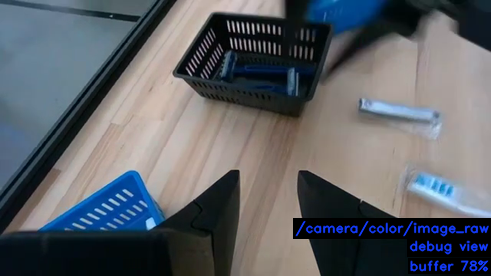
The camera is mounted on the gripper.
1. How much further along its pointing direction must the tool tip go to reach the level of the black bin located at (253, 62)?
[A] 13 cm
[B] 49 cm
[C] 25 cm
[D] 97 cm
C
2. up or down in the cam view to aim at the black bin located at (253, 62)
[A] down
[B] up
B
